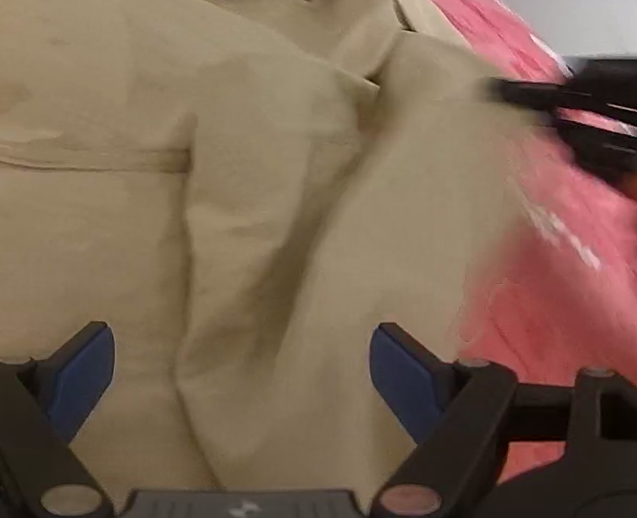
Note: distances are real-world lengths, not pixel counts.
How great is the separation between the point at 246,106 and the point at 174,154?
43mm

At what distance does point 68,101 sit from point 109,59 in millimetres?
29

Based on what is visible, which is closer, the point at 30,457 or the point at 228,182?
the point at 30,457

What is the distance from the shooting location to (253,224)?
0.231 m

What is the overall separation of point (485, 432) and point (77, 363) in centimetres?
8.2

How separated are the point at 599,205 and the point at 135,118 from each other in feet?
1.499

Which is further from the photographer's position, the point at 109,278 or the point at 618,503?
the point at 109,278

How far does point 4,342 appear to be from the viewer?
15.9 cm

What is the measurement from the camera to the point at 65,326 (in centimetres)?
17.5

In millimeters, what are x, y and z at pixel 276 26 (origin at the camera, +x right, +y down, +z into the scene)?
(-29, -177, 414)

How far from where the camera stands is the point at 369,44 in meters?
0.387

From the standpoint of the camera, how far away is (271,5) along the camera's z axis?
434mm

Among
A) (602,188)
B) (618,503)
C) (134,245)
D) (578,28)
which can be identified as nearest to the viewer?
(618,503)

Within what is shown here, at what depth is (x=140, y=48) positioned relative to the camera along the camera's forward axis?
0.826 ft

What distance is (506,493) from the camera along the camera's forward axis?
0.067 metres

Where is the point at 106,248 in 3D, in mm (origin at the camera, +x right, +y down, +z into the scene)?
(-77, -3, 199)

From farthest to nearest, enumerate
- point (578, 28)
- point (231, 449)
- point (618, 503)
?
1. point (578, 28)
2. point (231, 449)
3. point (618, 503)

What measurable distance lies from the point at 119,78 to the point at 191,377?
5.07 inches

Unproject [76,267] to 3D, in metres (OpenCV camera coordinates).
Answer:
(-0.084, 0.004, 0.188)

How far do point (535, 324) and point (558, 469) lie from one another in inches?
10.60

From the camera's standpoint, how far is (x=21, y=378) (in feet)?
0.307

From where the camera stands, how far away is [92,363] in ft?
0.397

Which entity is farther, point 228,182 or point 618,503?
point 228,182
